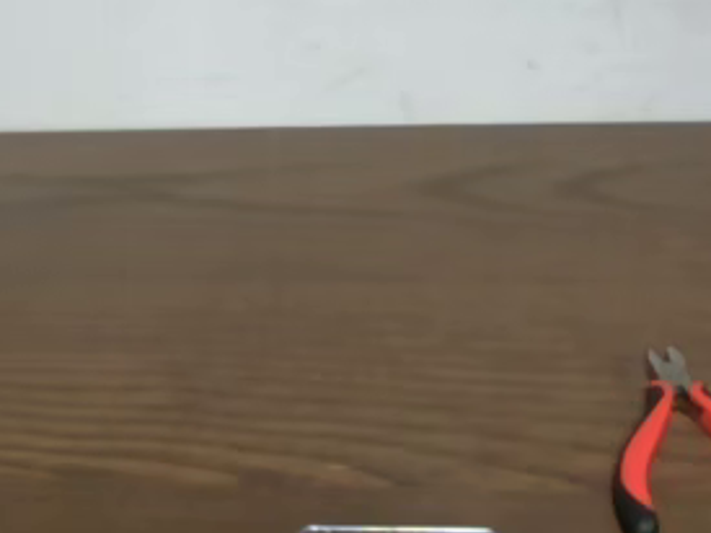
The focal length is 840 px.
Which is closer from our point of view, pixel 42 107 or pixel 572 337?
pixel 572 337

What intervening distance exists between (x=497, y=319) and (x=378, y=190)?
0.518ft

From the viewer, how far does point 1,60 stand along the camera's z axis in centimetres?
64.6

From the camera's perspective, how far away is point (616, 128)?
1.927ft

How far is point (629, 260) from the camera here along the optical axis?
444mm

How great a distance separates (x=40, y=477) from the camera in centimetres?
34.7

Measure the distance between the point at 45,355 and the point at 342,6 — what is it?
0.311 meters

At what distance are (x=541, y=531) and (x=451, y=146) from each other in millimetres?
338

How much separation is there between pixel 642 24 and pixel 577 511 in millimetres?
375

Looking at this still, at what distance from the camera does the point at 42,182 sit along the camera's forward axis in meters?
0.592

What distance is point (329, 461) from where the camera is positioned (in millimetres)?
339

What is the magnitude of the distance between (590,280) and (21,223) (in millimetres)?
351

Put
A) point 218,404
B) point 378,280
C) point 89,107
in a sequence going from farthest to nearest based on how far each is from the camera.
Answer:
1. point 89,107
2. point 378,280
3. point 218,404

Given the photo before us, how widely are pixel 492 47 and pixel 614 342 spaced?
0.271 meters

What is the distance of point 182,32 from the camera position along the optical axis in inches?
24.09

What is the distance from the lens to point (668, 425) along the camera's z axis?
13.21 inches

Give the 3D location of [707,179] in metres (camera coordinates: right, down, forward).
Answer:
(0.221, -0.054, 0.512)

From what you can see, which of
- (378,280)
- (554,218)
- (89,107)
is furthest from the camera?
(89,107)

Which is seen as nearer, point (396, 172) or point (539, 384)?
point (539, 384)

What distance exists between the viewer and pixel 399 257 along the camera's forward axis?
18.41 inches

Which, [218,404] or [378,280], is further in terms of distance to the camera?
[378,280]

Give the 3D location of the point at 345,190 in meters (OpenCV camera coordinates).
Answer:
(-0.006, -0.049, 0.541)

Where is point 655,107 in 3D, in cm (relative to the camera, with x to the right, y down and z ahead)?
(21.4, -11.3, 58.5)
